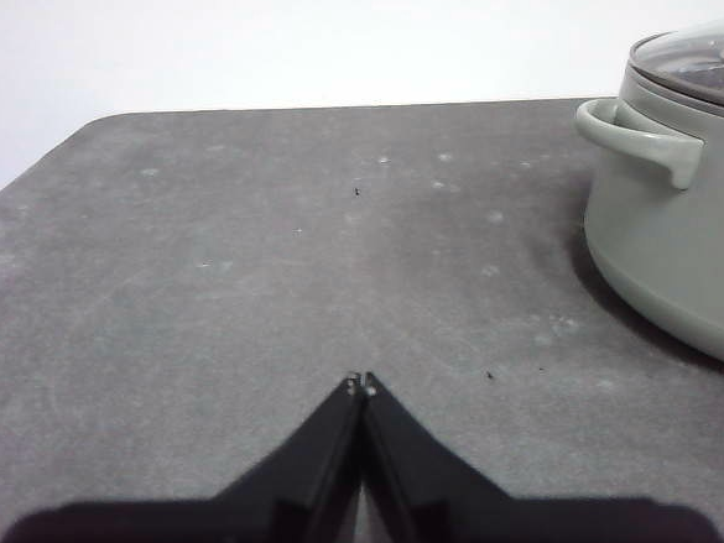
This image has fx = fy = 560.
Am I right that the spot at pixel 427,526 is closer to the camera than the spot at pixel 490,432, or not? Yes.
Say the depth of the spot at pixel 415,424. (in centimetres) That's 10.0 cm.
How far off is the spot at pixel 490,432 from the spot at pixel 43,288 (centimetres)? Around 31.4 cm.
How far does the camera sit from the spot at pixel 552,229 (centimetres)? It's about 44.5 cm away.
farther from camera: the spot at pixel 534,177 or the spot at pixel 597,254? The spot at pixel 534,177, by depth.
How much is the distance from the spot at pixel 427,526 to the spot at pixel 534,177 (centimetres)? It comes to 50.8 cm.
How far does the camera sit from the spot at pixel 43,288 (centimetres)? Around 39.1 cm.
